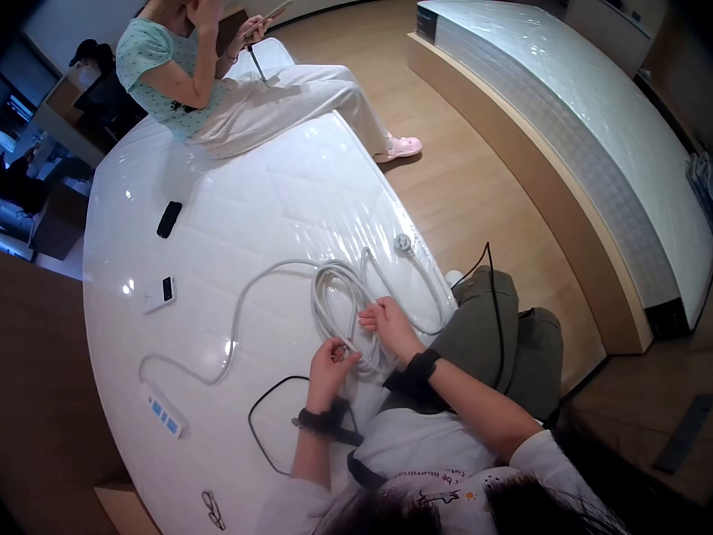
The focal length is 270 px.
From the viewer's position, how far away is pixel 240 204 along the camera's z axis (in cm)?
62.4

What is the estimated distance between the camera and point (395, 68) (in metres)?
1.35

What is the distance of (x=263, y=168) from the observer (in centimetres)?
65.5

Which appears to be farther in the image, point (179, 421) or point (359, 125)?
point (359, 125)

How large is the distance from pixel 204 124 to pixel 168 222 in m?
0.29

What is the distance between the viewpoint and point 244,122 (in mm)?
629

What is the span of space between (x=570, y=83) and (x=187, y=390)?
1588 mm

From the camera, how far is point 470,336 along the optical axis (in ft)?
1.35

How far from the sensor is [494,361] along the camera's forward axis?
0.39 metres

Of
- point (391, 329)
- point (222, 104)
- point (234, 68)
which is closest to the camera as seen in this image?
point (391, 329)

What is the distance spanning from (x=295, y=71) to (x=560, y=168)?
1011 mm

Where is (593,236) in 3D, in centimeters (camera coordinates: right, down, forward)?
(90.5, -13.2, 74.9)

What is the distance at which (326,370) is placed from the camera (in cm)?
39.8

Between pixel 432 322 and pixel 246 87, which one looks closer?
pixel 432 322

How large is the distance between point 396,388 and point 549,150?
1.03 meters

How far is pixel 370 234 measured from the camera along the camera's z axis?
1.833 ft

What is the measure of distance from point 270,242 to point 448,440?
511 millimetres

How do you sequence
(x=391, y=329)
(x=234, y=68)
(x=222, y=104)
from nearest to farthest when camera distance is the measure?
(x=391, y=329) < (x=222, y=104) < (x=234, y=68)

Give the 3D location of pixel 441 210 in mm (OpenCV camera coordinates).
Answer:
(335, -227, 1033)

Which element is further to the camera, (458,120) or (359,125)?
(458,120)

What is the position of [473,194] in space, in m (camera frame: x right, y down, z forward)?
(0.482, -0.305, 1.034)

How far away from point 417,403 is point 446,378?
98mm

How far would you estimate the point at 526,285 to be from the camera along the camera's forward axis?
912mm
